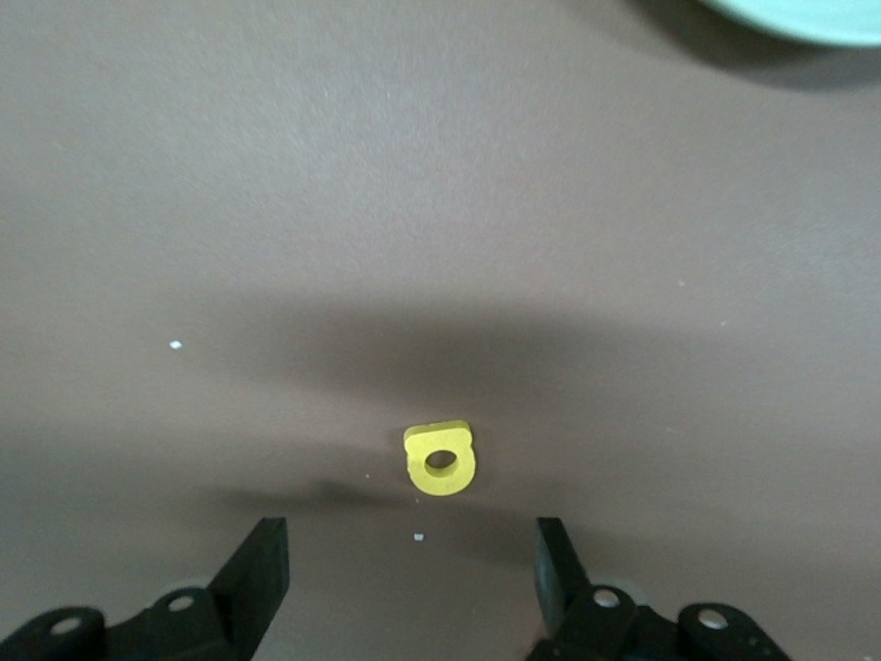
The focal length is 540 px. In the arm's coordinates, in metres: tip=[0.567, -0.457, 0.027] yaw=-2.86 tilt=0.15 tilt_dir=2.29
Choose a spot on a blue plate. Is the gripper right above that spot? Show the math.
Blue plate: pixel (808, 21)
Where the gripper would land: (411, 483)
Gap right in the image ≈ 0.118 m
Gap up in the image ≈ 0.150 m
Image right, in the arm's axes = (cos(yaw), sin(yaw)) = (cos(-2.86), sin(-2.86)) = (-0.961, -0.278)
Image up, in the arm's axes = (-sin(yaw), cos(yaw)) = (0.278, -0.961)
Move = gap right × image right + gap up × image up = 0.118 × (-0.961, -0.278) + 0.150 × (0.278, -0.961) = (-0.072, -0.177) m
New position = tip + move = (0.567, -0.457) + (-0.072, -0.177) = (0.495, -0.634) m
Distance to move = √((-0.072)² + (-0.177)²) = 0.191 m
Lined up (within 0.02 m)? 0.191 ≥ 0.02, so no
